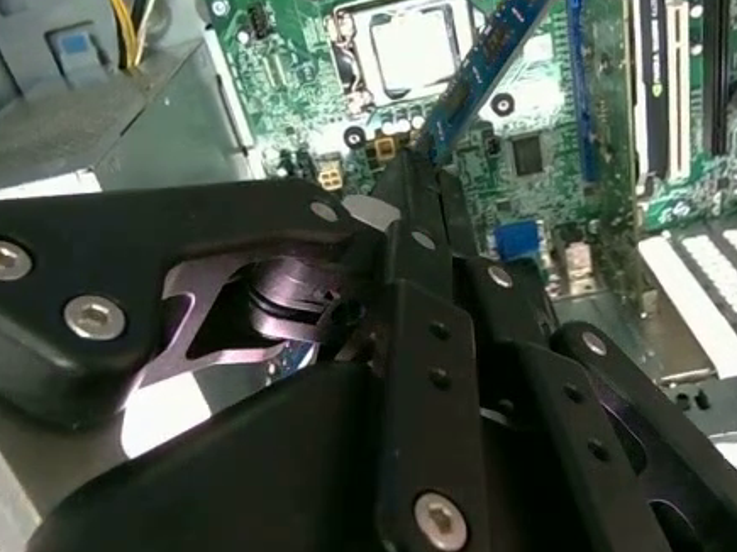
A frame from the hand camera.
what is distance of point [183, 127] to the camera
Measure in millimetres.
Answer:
267 mm
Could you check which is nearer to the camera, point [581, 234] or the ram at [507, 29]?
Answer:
The ram at [507, 29]
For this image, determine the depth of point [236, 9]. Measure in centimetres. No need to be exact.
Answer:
30 cm
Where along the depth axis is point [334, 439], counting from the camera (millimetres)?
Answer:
79 mm
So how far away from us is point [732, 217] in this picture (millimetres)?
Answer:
354 mm
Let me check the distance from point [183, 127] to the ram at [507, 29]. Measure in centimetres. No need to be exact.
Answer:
15 cm
